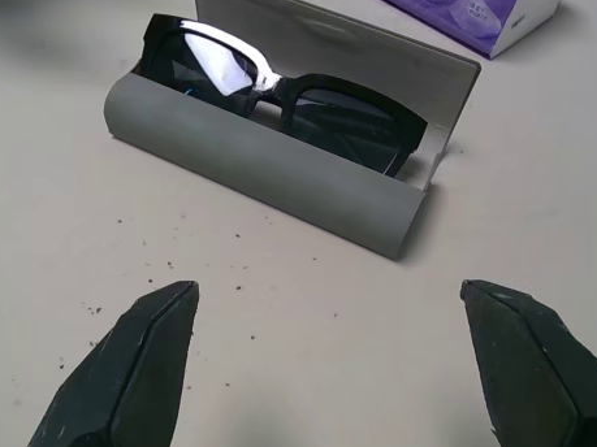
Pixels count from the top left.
Tell me how far it is between the point at <18, 215> and the black sunglasses near <275, 83>.
[1] 12.6 cm
[2] 6.4 cm
[3] 3.3 cm
[4] 24.5 cm
1

Need to know how much deeper the point at <535, 29> is than the point at <442, 387>.
[1] 5.4 cm
[2] 12.0 cm
[3] 17.8 cm
[4] 8.0 cm
3

Need depth of the point at <285, 352> from the camera.
[1] 8.7 cm
[2] 4.1 cm
[3] 18.6 cm
3

Calculate the distance from the point at <535, 29> to the point at <285, 352>.
[1] 30.2 cm
[2] 56.9 cm
1

